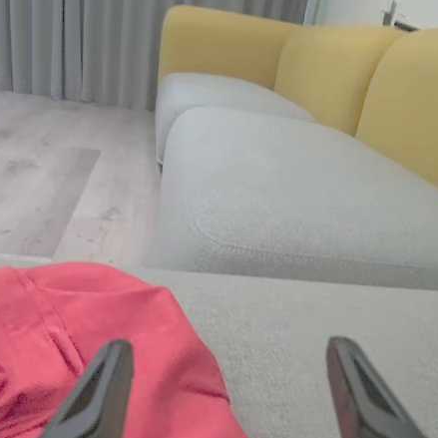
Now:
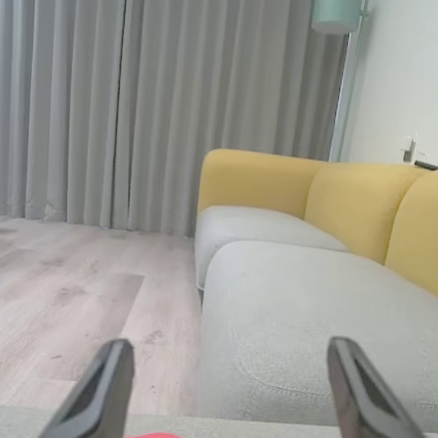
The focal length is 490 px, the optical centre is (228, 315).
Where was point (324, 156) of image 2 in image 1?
[298, 18]
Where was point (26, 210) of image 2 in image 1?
out of view
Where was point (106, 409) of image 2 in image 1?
on the gripper
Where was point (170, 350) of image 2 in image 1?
[128, 226]
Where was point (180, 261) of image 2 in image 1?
[139, 136]
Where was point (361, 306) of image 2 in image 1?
[326, 171]
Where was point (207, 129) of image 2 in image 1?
out of view
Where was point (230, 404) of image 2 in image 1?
[183, 265]
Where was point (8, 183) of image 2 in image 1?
out of view
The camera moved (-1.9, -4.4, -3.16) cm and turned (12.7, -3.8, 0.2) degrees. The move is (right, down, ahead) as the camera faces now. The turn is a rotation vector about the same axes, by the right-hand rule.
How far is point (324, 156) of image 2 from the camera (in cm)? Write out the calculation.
In image 1: (298, 18)
Lens distortion: too large to triangulate
Estimated depth ≈ 361.7 cm
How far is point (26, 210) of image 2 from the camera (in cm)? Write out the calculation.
In image 1: out of view, so can't triangulate
Estimated depth ≈ 352.6 cm
